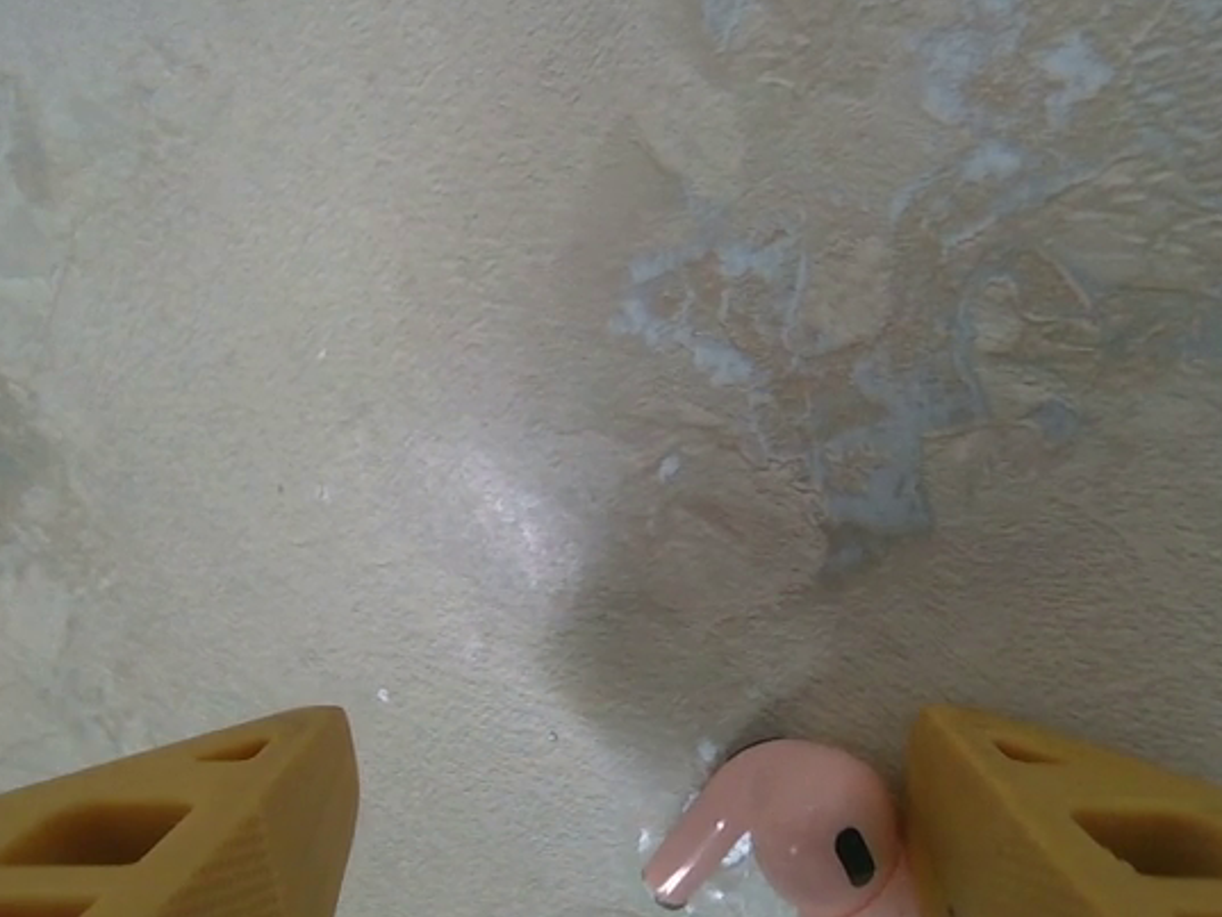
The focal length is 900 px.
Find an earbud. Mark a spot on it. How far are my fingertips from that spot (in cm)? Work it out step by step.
Where the fingertips would meet: pixel (629, 747), depth ≈ 9.4 cm
Earbud: pixel (818, 815), depth ≈ 8.9 cm
Forward = object depth - fingertip depth = 8.9 - 9.4 = -0.5 cm
Right of the fingertips ≈ 1.9 cm
Down from the fingertips ≈ 0.5 cm
Total distance = sqrt(forward^2 + right^2 + down^2) = sqrt((-0.5)^2 + 1.9^2 + 0.5^2) = 2.0 cm
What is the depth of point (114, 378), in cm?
14.1
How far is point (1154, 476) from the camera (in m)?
0.082
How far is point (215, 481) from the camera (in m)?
0.134
